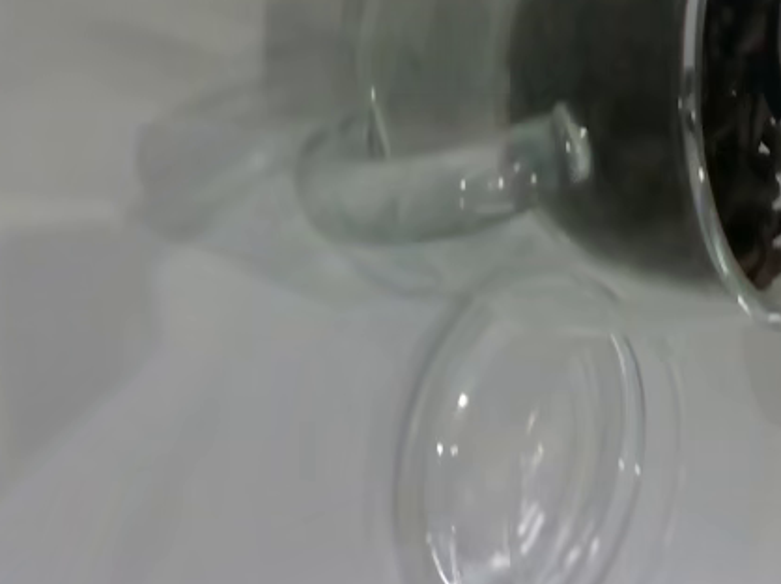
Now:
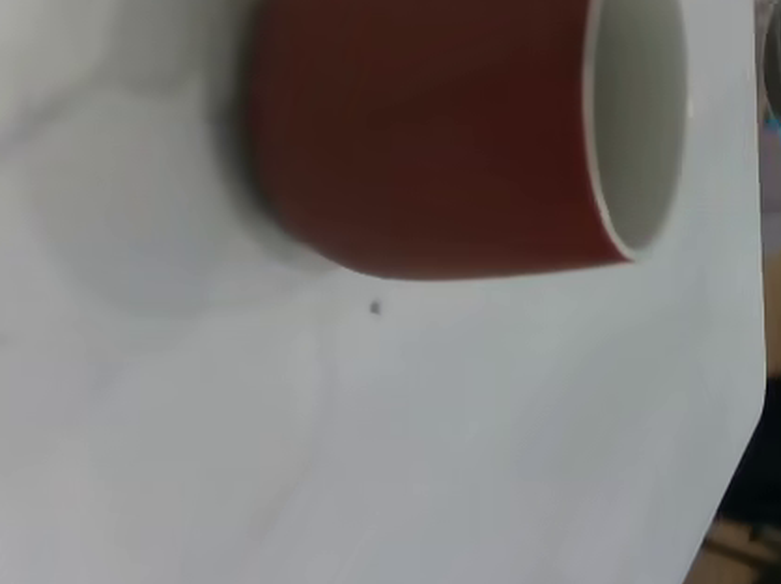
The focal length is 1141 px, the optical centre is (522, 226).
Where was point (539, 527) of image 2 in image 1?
out of view
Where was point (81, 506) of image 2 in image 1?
[713, 533]
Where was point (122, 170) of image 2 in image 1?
[767, 334]
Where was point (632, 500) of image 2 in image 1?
out of view
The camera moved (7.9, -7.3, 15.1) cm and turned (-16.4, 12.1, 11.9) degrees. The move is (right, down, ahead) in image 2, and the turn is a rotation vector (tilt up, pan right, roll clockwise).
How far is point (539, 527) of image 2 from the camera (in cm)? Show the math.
Match in image 1: out of view, so can't triangulate
Estimated depth ≈ 46.2 cm
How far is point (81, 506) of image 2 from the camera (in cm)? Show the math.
Match in image 1: (713, 533)
Lens distortion: small
Without the rotation = (713, 533) rotated by (16.4, -12.1, -11.9) degrees = (491, 179)
Disparity in x = 491 − 81 = 410 px
Pixels from centre = 491 − 522 = -31 px
Depth = (focal length × move right − pixels from centre × move ahead) / disparity = (1141 × 7.9 − (-31) × 15.1) / 410 = (9013.9 − (-468.1)) / 410 = 9482 / 410 = 23.1 cm
